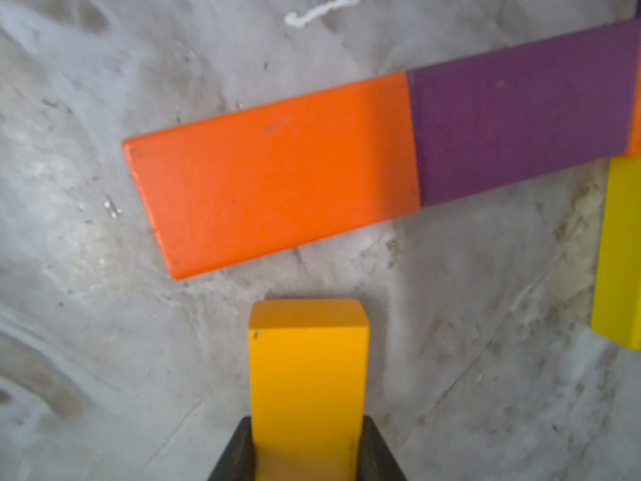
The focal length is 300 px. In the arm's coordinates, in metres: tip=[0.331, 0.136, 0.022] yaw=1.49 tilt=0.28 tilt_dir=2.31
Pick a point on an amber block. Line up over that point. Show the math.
Amber block: at (307, 389)
Going straight down, the gripper lands at: (309, 432)
Gap right in the image: about -0.003 m
Gap up in the image: about 0.025 m
Image right, in the arm's axes = (cos(yaw), sin(yaw)) = (cos(1.49), sin(1.49)) = (0.081, 0.997)
Image up, in the arm's axes = (-sin(yaw), cos(yaw)) = (-0.997, 0.081)
Move = gap right * image right + gap up * image up = -0.003 * (0.081, 0.997) + 0.025 * (-0.997, 0.081) = (-0.025, -0.001) m
Target = tip + move = (0.331, 0.136) + (-0.025, -0.001) = (0.306, 0.135) m
Length of the move = sqrt((-0.025)^2 + (-0.001)^2) = 0.025 m
Lined up before moving (within 0.02 m)? 0.025 >= 0.02, so no
